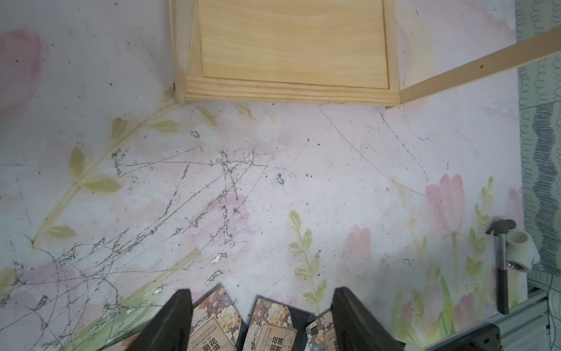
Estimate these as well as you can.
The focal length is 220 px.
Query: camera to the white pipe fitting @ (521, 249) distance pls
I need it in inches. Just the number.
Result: 18.0
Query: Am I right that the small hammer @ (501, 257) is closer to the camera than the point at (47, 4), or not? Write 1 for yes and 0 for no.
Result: 0
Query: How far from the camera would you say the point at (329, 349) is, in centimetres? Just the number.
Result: 30.0
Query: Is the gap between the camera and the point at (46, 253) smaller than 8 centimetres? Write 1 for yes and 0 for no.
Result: 0
